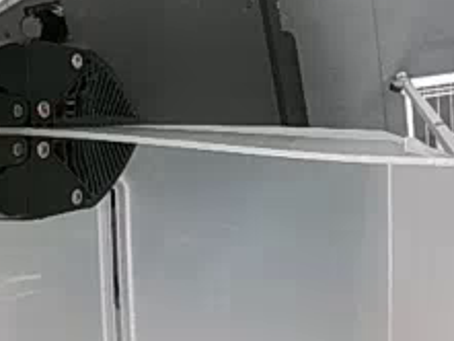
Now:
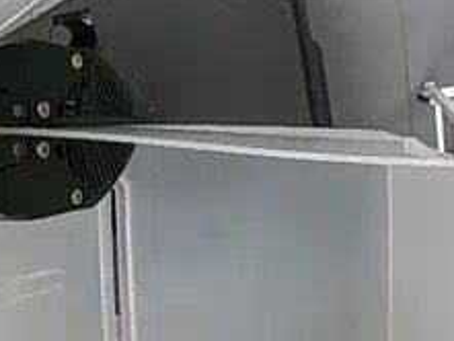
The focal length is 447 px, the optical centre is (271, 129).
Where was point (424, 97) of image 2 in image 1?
[395, 87]
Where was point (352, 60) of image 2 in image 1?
[326, 50]
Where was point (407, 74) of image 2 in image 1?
[380, 65]
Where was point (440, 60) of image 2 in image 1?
[412, 51]
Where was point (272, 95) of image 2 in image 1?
[241, 86]
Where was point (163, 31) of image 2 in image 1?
[134, 23]
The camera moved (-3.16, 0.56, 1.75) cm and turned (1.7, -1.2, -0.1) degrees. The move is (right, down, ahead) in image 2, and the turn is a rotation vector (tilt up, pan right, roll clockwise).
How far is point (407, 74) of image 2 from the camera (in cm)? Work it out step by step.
Match in image 1: (380, 65)
Lens distortion: small
With the camera's turn undone = (380, 65) rotated by (-1.7, 1.2, 0.1) degrees = (390, 78)
Shift in x = 390 - 407 = -17 px
Pixels from centre = 390 - 271 = 119 px
Depth = (focal length · move right - pixels from centre · move ahead) / shift = (447 · (-3.16) - 119 · 1.75) / (-17) = (-1412.52 - 208.25) / (-17) = -1620.77 / (-17) = 95.3 cm
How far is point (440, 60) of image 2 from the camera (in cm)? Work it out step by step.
Match in image 1: (412, 51)
Lens distortion: small
With the camera's turn undone = (412, 51) rotated by (-1.7, 1.2, 0.1) degrees = (422, 64)
Shift in x = 422 - 440 = -18 px
Pixels from centre = 422 - 271 = 151 px
Depth = (focal length · move right - pixels from centre · move ahead) / shift = (447 · (-3.16) - 151 · 1.75) / (-18) = (-1412.52 - 264.25) / (-18) = -1676.77 / (-18) = 93.2 cm
